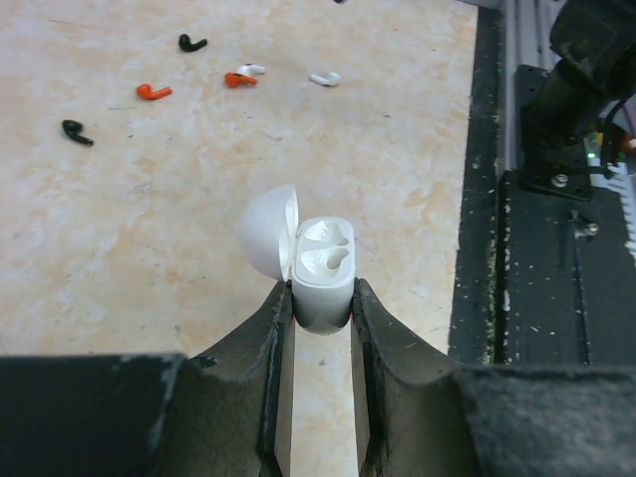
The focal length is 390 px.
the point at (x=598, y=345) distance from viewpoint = 289 millimeters
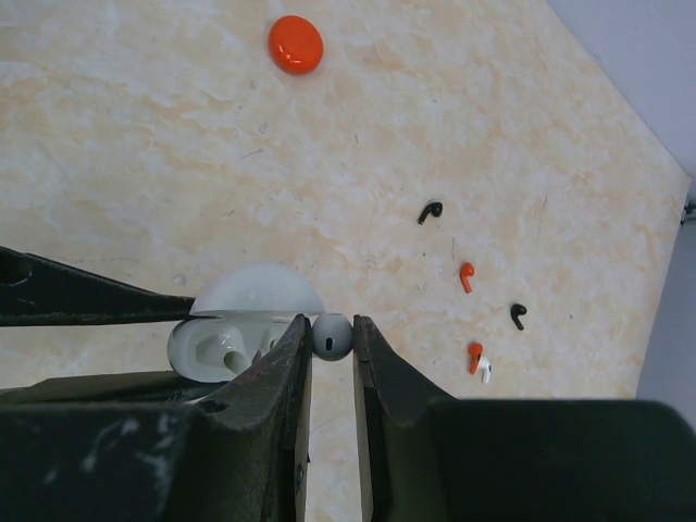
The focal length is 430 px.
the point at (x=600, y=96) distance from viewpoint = 591 millimeters
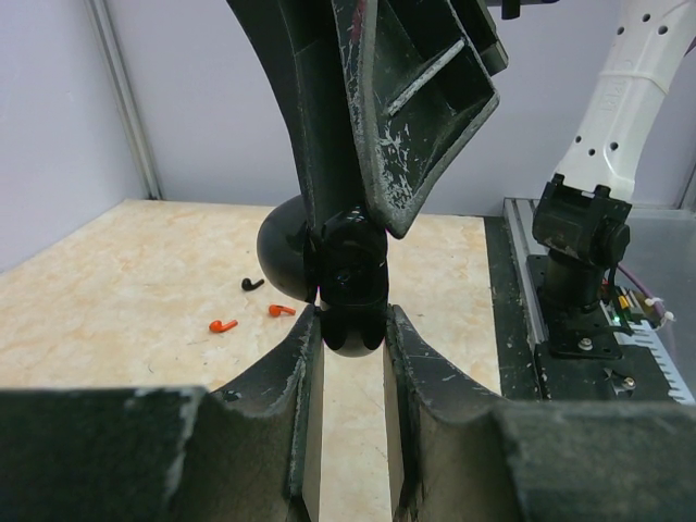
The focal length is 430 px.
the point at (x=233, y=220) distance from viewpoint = 759 millimeters
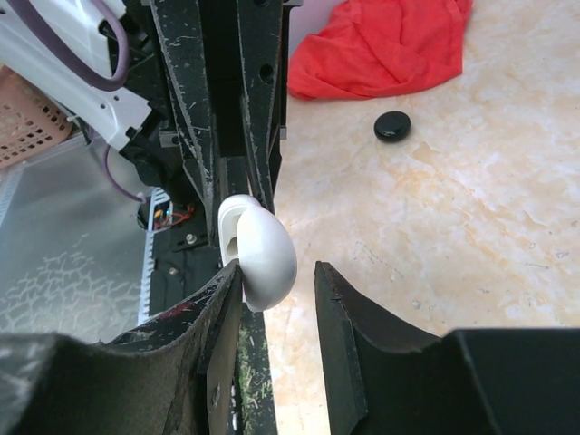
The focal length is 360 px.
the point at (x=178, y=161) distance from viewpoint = 457 millimeters
